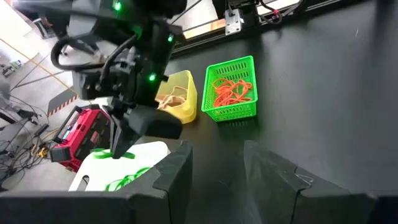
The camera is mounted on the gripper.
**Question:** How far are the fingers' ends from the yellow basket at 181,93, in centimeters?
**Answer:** 44.0 cm

